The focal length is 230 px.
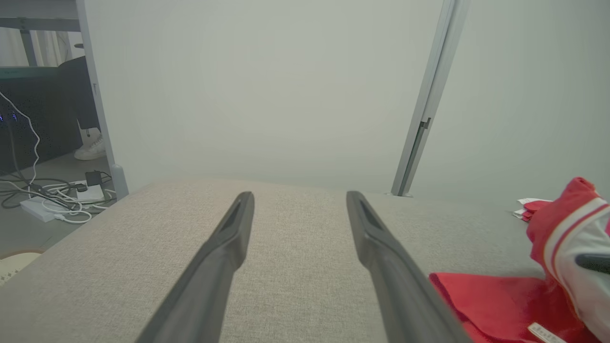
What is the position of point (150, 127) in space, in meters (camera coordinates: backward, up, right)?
(-0.766, 0.182, -0.518)

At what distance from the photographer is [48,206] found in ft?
3.132

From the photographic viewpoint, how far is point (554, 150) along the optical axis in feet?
2.416

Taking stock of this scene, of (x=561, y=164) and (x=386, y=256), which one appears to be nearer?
(x=386, y=256)

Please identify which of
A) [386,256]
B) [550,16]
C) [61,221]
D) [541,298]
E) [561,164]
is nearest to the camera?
[386,256]

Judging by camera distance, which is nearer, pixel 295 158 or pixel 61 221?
pixel 295 158

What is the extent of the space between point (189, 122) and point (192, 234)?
558 millimetres

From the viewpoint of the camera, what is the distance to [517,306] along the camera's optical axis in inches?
9.07

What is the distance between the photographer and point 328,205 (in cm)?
42.9

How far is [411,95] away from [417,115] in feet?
0.217

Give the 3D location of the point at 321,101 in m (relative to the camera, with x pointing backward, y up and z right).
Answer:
(-0.714, 0.247, 0.050)

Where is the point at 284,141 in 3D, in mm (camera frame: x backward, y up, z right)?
(-767, 134, -69)

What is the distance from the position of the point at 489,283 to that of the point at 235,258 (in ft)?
1.017

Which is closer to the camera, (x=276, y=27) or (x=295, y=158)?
(x=276, y=27)

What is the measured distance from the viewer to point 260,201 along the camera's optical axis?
417mm

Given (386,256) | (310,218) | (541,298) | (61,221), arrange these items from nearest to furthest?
(386,256)
(541,298)
(310,218)
(61,221)

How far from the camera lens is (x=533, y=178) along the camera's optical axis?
2.563 ft

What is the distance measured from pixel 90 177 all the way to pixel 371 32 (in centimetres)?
141.5

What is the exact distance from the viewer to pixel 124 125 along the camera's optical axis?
766mm

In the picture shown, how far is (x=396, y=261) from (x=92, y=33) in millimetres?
997

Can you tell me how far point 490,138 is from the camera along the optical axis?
73.7cm

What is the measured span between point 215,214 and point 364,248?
331 mm

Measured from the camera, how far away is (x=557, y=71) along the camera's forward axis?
644 millimetres
